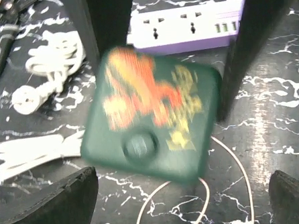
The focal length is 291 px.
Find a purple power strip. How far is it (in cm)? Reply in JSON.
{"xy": [186, 27], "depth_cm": 37.7}
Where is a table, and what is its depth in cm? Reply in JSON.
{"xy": [283, 131], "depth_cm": 38.7}
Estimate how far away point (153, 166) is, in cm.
12.1
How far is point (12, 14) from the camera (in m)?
0.41
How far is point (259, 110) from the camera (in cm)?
39.2
